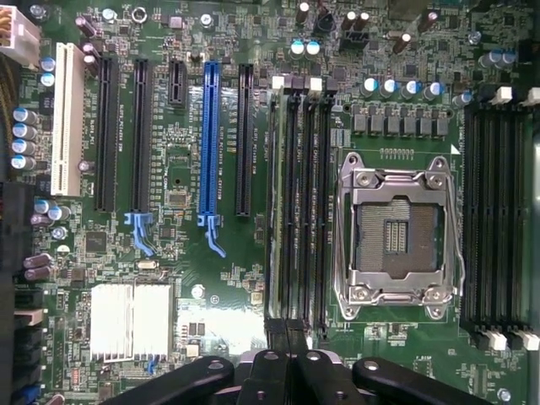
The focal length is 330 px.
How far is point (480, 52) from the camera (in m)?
0.213
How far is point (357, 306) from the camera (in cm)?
20.4
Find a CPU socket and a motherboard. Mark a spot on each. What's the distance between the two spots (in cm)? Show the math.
CPU socket: at (396, 244), depth ≈ 20.5 cm
Motherboard: at (245, 164), depth ≈ 20.2 cm
Difference in the image plane ≈ 10.6 cm
Depth difference = 20.5 - 20.2 = 0.3 cm
Distance = √(difference in the image plane² + depth difference²) = √(10.6² + 0.3²) = 10.6 cm
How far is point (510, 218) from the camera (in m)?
0.209
